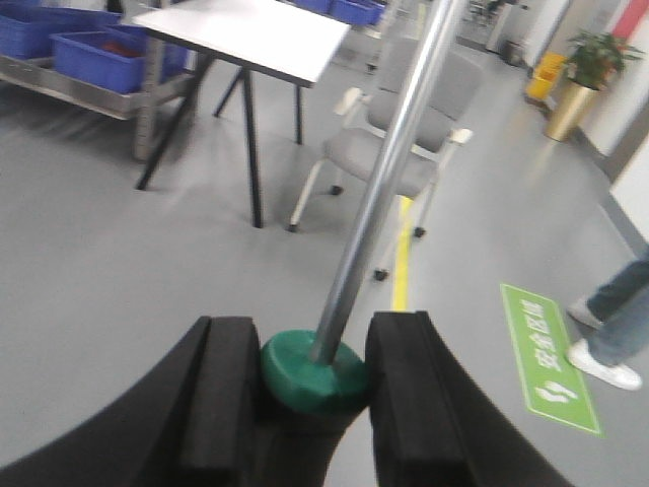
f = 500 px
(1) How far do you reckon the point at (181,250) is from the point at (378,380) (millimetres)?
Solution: Around 1942 millimetres.
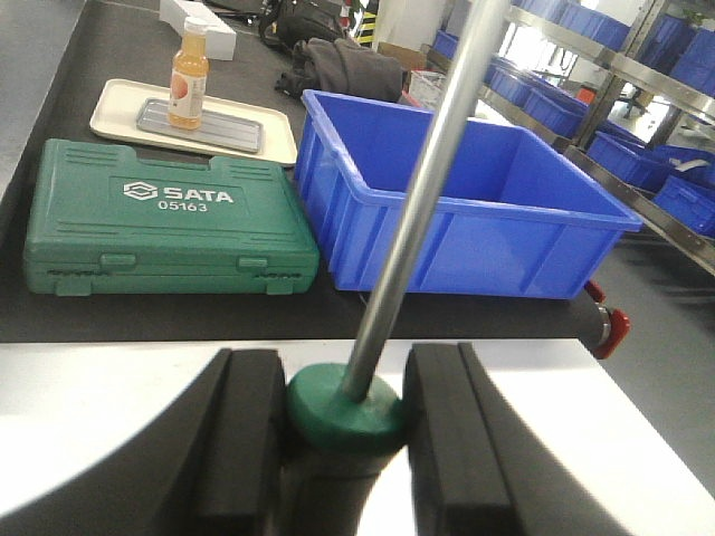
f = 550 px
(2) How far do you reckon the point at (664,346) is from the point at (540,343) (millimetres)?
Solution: Around 1935 millimetres.
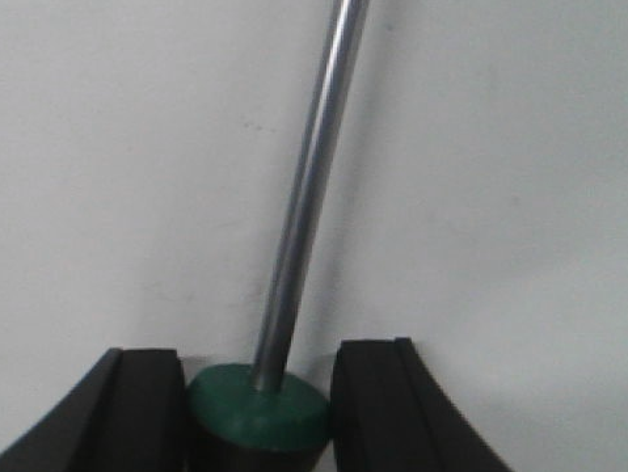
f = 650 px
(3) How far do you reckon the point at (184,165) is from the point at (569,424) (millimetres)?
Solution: Around 86 millimetres.
